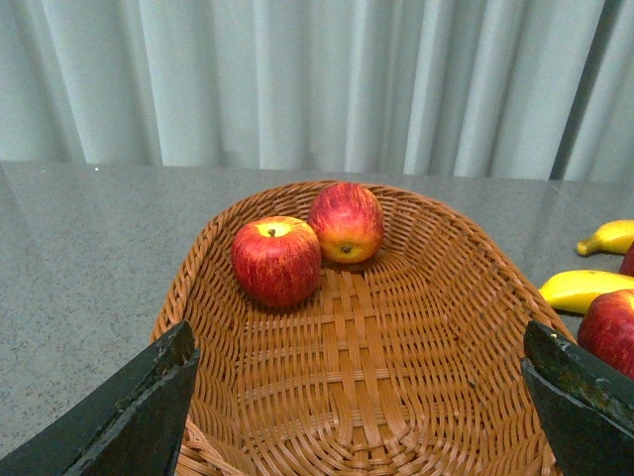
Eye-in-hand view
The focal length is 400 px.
Compute the position of the red apple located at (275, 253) relative to the camera in cm. Axis convention: x forward, y left, z up. -> [28.7, 3.0, -0.7]
